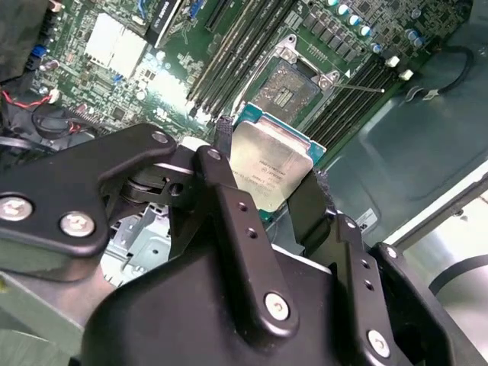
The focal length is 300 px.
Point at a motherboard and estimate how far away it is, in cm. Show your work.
Position in the image: (177, 65)
Opposite edges: (36, 74), (414, 74)
Span in the image = 414 - 36 = 378 px
True span ≈ 36.5 cm
Distance from the camera = focal length · true span / span in the image = 300 · 36.5 / 378 = 29.0 cm
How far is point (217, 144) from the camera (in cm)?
12.5
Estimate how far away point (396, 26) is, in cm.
27.3
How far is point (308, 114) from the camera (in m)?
0.317
